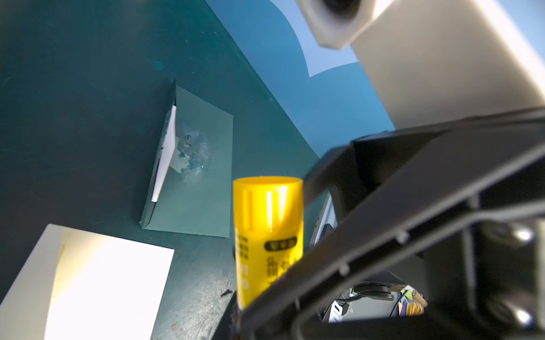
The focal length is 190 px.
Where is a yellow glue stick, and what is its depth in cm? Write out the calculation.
Position in the image: (267, 199)
Opposite edges: (235, 243), (302, 241)
Size in pixels = √((302 - 235)² + (243 - 241)²) = 67 px
True size ≈ 2.8 cm
Depth = focal length × true size / size in pixels = 190 × 2.8 / 67 = 7.9 cm
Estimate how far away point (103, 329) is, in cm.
17.0
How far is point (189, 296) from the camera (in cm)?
22.2
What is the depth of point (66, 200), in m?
0.181
